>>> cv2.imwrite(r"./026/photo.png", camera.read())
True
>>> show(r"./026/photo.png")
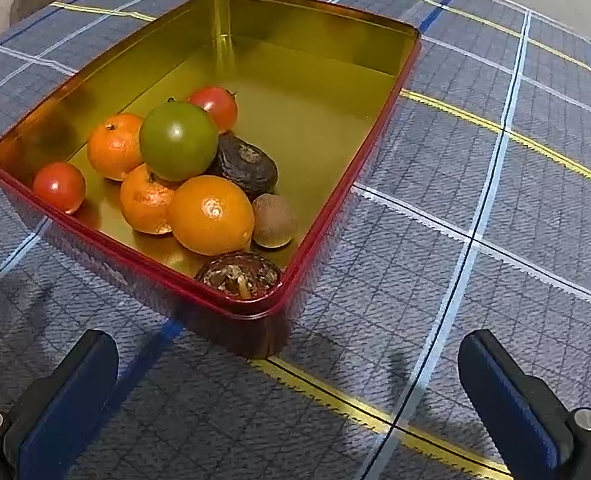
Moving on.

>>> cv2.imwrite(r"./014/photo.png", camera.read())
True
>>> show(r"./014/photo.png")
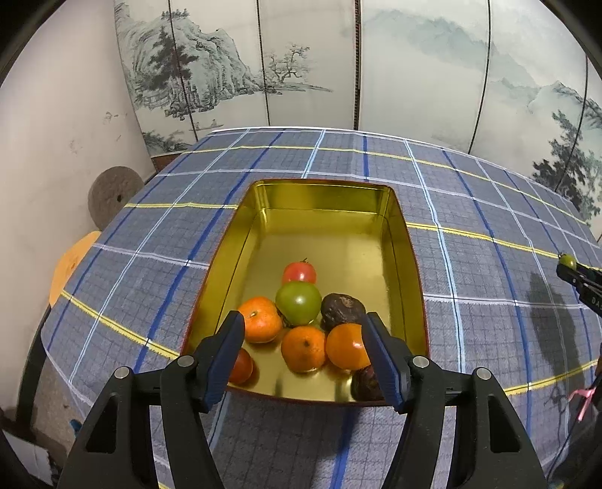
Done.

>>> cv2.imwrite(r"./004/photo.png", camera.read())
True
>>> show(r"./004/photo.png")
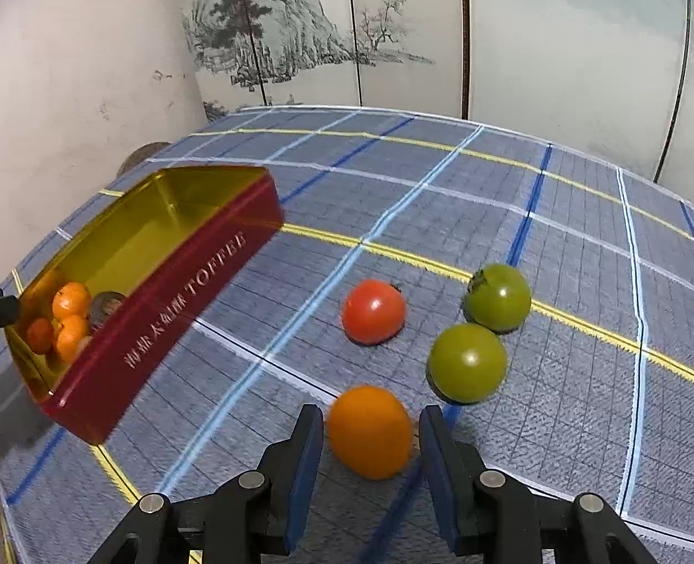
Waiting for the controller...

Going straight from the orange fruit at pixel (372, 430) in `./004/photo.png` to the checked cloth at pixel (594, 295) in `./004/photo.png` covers 0.18 m.
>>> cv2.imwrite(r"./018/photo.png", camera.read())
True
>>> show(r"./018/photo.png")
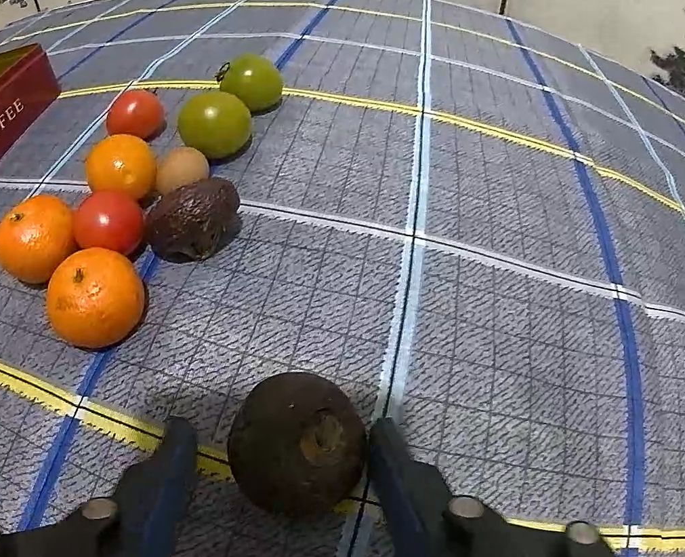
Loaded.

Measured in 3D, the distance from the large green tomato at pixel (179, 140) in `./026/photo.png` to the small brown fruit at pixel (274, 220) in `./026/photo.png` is 0.06 m.
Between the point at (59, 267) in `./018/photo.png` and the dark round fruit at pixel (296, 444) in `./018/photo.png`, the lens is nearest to the dark round fruit at pixel (296, 444) in `./018/photo.png`.
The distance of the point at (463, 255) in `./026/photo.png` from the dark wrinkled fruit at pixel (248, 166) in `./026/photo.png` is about 0.12 m.
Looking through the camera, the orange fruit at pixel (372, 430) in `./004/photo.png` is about 0.12 m away.
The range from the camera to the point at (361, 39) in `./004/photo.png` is 0.92 m.
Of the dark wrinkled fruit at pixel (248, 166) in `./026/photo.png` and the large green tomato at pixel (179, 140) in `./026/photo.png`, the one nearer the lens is the large green tomato.
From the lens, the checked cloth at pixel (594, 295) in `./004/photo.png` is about 0.19 m away.
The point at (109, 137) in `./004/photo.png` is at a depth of 1.27 m.
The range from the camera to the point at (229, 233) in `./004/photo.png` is 0.23 m.
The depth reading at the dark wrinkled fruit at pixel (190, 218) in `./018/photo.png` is 0.14 m.
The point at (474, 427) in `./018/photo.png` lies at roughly 0.13 m from the camera.
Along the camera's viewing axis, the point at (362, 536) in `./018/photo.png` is 0.11 m out.
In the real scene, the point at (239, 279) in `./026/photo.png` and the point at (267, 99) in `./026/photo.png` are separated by 0.16 m, point to point.
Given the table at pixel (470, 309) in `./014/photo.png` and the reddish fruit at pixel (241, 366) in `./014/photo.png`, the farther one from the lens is the table.
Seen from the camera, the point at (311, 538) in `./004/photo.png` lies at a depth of 0.11 m.
